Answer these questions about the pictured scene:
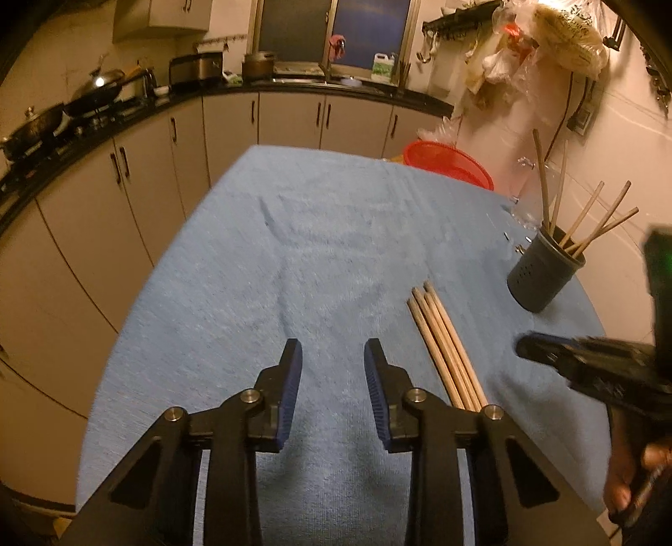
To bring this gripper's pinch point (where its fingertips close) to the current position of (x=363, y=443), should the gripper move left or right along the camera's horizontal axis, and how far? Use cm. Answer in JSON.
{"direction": "right", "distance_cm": 2.2}

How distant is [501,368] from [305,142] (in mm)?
1450

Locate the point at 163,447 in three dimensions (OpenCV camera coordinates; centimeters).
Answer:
(-4.9, 4.8, 5.0)

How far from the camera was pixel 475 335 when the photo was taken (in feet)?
0.77

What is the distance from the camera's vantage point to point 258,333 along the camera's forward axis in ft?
0.67

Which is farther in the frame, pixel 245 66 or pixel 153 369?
pixel 245 66

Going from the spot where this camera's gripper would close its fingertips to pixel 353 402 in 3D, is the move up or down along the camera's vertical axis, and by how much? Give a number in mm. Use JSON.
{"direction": "down", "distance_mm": 56}

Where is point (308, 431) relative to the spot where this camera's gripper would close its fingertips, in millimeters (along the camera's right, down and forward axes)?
(-17, 70, 27)

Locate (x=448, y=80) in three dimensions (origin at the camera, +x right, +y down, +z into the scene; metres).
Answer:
(0.673, -1.167, 1.064)

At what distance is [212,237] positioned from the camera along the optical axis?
0.28 metres

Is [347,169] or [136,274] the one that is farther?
[136,274]

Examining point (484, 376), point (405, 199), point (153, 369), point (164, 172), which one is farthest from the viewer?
point (164, 172)

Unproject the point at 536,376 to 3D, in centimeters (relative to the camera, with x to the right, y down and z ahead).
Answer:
(22.3, 10.6, 20.3)

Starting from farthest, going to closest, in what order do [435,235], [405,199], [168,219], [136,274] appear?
[168,219] → [136,274] → [405,199] → [435,235]

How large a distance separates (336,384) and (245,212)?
243mm

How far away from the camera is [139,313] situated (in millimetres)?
192

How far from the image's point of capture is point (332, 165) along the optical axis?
45.3 centimetres

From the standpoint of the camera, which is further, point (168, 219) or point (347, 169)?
point (168, 219)

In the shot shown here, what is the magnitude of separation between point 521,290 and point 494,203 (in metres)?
0.30

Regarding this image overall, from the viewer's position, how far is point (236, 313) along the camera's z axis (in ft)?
0.70

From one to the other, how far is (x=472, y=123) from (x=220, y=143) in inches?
54.74

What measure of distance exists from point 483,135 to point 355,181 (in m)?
0.89

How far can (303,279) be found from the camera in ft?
0.83

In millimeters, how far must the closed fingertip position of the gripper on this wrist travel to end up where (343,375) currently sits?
73

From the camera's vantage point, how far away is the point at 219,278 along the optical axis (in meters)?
0.24

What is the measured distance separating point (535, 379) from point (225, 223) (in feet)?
1.33

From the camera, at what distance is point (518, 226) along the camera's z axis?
0.43m
